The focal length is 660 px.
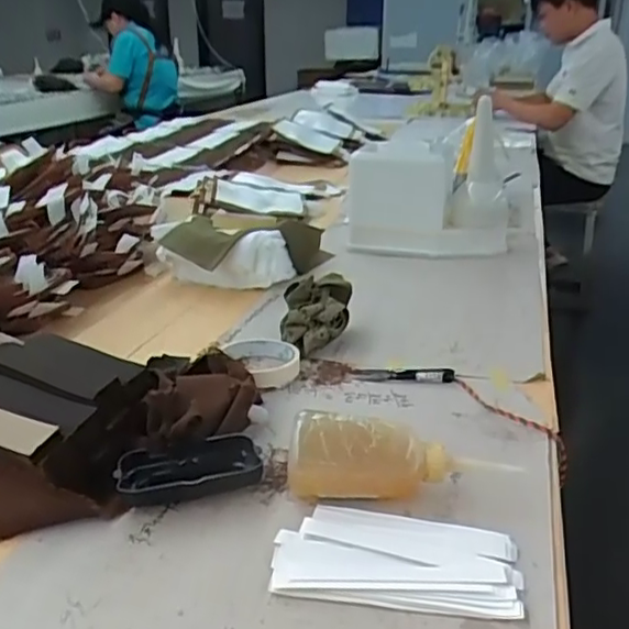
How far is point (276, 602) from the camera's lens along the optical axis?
0.424 m

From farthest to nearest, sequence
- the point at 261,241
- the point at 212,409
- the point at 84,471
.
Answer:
the point at 261,241 → the point at 212,409 → the point at 84,471

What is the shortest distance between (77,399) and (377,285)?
679 millimetres

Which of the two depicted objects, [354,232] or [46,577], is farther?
[354,232]

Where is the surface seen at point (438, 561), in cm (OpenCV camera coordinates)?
(8.2, 16.4, 44.0)

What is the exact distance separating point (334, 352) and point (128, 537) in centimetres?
32.0

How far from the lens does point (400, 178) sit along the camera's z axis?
3.444 feet

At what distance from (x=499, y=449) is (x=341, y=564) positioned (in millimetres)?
201

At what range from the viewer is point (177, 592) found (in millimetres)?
433

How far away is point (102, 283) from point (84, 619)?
57.4cm

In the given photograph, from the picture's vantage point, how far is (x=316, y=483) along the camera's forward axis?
1.628 ft

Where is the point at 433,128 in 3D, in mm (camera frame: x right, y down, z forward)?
(506, -790, 2801)

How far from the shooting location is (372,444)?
49.0cm

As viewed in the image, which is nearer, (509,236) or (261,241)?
(261,241)

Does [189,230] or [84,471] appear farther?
[189,230]

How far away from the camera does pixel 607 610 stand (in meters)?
1.872

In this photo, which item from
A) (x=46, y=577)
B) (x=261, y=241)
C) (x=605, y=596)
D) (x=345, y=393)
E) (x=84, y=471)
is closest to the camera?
(x=46, y=577)

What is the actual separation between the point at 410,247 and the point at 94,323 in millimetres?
488

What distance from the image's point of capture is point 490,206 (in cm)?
111.0

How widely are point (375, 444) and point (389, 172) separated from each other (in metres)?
0.647

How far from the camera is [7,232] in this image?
2.632ft

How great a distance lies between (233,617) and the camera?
0.416 m

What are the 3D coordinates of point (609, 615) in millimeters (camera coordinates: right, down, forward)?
(834, 850, 1867)
